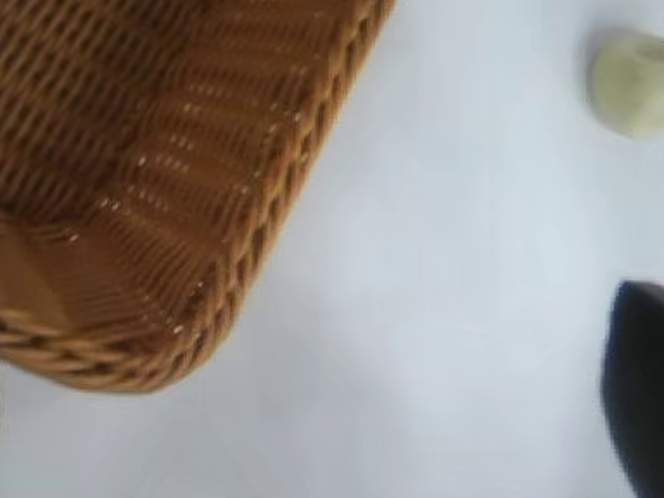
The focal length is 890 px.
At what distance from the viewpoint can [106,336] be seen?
0.265 meters

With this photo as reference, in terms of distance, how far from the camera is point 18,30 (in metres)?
0.305

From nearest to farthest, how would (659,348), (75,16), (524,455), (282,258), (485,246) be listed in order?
(659,348)
(75,16)
(282,258)
(485,246)
(524,455)

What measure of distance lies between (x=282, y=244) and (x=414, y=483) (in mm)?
158

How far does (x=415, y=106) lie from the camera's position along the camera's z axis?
422 mm

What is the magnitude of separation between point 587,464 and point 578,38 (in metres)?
0.253

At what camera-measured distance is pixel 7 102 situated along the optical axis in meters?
0.308

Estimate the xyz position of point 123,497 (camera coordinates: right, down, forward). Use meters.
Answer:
(-0.087, 0.103, 0.382)

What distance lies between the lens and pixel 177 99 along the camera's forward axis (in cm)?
33.3

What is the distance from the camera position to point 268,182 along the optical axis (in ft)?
0.921

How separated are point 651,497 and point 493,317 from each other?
36.7 cm

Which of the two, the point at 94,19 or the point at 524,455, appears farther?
the point at 524,455

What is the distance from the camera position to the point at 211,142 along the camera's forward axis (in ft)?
1.020

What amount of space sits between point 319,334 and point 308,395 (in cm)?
2.9

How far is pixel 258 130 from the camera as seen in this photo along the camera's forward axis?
0.296 m

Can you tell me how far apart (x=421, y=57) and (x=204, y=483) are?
0.218 m

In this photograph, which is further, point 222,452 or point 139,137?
point 222,452

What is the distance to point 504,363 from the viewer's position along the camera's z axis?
19.37 inches

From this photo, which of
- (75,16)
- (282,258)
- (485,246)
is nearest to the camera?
(75,16)

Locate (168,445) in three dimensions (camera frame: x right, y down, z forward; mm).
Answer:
(-70, 83, 388)

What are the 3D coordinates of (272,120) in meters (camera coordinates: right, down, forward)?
(-0.020, -0.043, 0.293)

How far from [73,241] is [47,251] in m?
0.016

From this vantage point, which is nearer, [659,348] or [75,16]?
[659,348]
